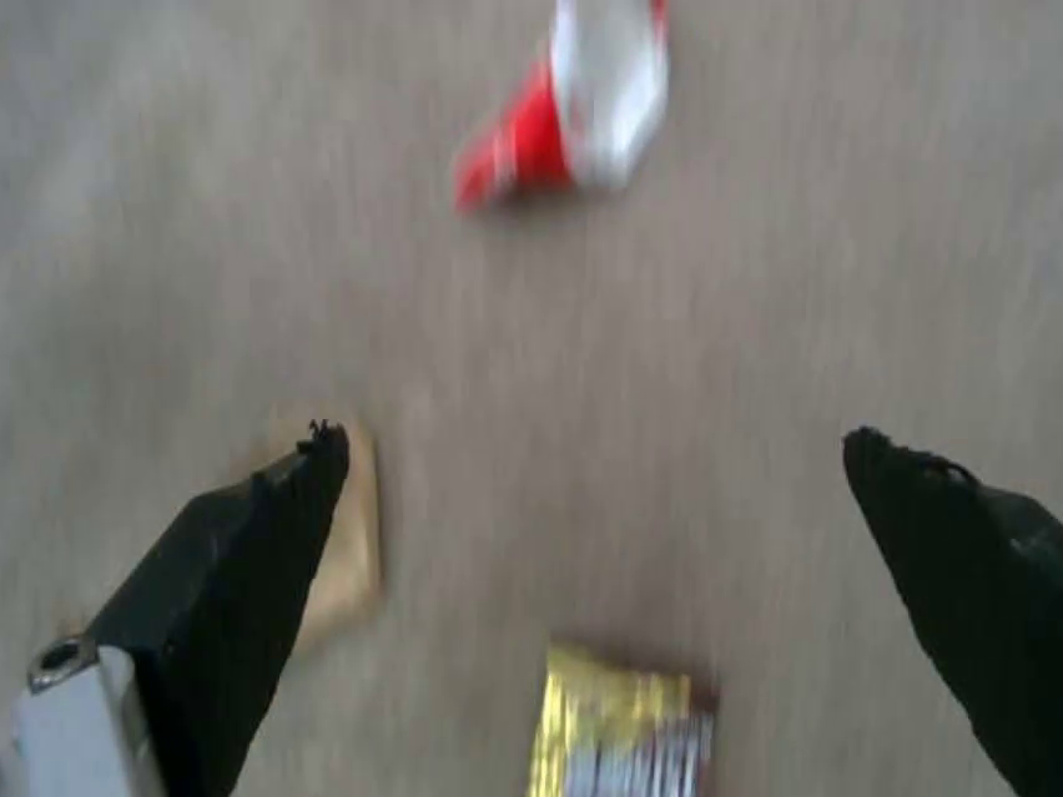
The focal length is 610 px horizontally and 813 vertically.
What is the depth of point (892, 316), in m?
0.298
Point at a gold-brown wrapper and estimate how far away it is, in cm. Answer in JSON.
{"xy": [619, 748], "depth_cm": 25.1}
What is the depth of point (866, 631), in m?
0.257
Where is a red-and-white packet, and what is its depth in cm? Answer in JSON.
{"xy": [574, 105], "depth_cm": 34.8}
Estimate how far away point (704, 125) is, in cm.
35.9
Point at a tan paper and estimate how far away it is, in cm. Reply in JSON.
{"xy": [343, 550], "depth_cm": 30.4}
